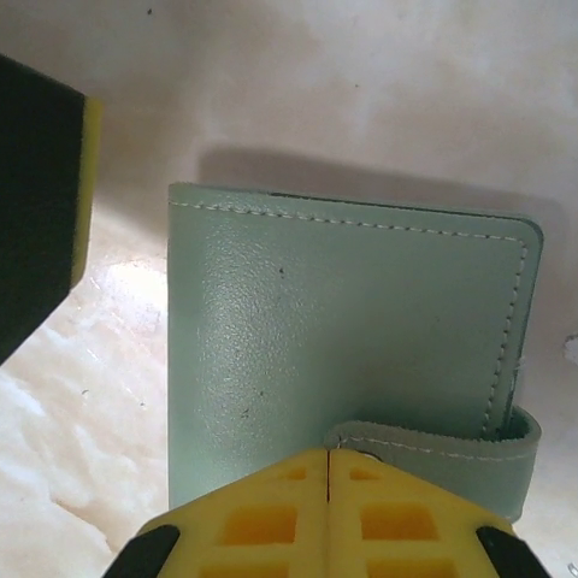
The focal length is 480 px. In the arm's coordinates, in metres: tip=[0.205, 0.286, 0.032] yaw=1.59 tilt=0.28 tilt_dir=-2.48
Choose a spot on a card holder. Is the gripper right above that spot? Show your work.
Card holder: at (338, 326)
Going straight down, the gripper lands at: (336, 446)
Error right in the image ≈ 0.000 m
Error up in the image ≈ 0.027 m
Image right, in the arm's axes = (cos(yaw), sin(yaw)) = (cos(1.59), sin(1.59)) = (-0.019, 1.000)
Image up, in the arm's axes = (-sin(yaw), cos(yaw)) = (-1.000, -0.019)
Move = error right × image right + error up × image up = 0.000 × (-0.019, 1.000) + 0.027 × (-1.000, -0.019) = (-0.027, -0.001) m
New position = tip + move = (0.205, 0.286) + (-0.027, -0.001) = (0.178, 0.285) m
Length of the move = √((-0.027)² + (-0.001)²) = 0.027 m
Lined up (within 0.02 m)? 0.027 ≥ 0.02, so no
